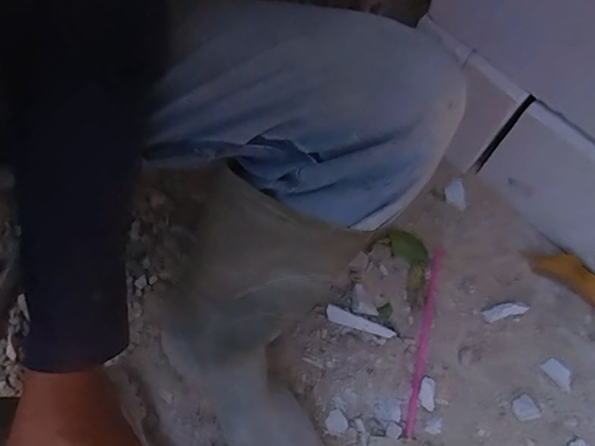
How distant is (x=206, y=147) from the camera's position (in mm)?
383

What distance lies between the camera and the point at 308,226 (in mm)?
416

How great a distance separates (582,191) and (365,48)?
0.375 metres

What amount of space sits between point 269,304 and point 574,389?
408 mm

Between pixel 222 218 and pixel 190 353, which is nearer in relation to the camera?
pixel 222 218

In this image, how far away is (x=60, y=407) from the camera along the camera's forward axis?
0.289 m

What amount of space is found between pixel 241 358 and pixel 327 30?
1.172 ft

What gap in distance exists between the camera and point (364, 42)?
33.2 centimetres

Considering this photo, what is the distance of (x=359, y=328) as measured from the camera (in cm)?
64.9

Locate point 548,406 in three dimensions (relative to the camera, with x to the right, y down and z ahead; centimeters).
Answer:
(31.0, 22.8, 62.0)

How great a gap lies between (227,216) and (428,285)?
34.6cm

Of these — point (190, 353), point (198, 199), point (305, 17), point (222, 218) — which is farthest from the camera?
point (198, 199)

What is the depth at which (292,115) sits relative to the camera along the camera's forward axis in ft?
1.134

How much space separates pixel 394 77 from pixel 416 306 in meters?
0.414

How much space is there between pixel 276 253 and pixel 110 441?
0.207 metres

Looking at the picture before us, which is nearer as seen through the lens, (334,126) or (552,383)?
(334,126)

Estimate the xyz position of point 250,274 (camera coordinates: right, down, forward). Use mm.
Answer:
(-46, 50, 474)

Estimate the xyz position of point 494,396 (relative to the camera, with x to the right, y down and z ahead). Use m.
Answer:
(0.247, 0.219, 0.625)

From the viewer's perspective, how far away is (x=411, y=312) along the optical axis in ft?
2.170

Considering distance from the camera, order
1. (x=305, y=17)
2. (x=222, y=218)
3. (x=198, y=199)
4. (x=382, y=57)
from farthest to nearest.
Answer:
(x=198, y=199) → (x=222, y=218) → (x=305, y=17) → (x=382, y=57)

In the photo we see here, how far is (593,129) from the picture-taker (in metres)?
0.511

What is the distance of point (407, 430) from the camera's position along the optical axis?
600mm
